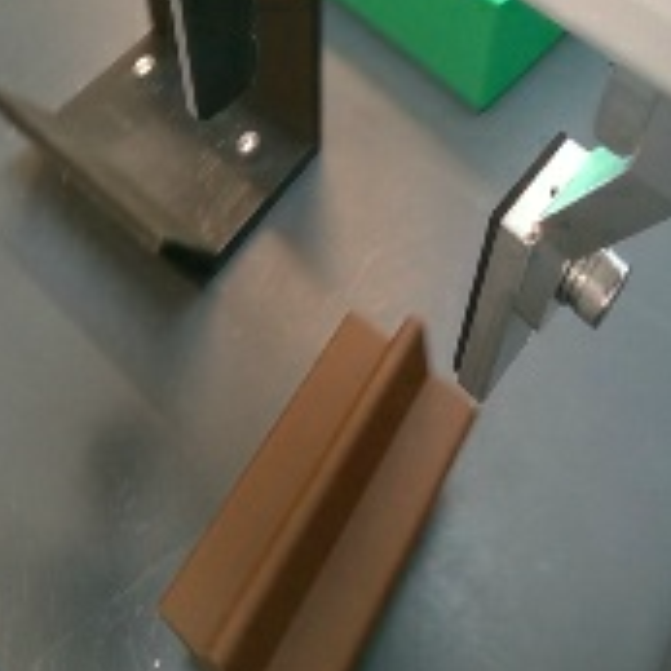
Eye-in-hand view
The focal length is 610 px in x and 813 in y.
nearer item, the spot at 591,281 vs the spot at 385,296: The spot at 591,281
